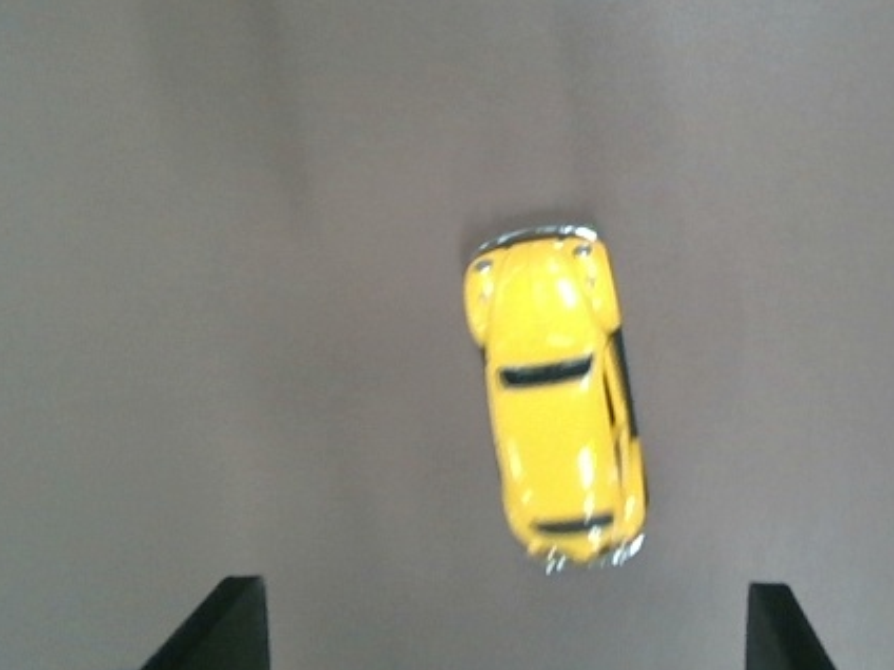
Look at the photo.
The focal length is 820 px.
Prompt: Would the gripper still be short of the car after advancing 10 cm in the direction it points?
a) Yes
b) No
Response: b

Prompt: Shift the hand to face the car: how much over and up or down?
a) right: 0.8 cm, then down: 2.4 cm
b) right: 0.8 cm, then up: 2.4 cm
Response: b

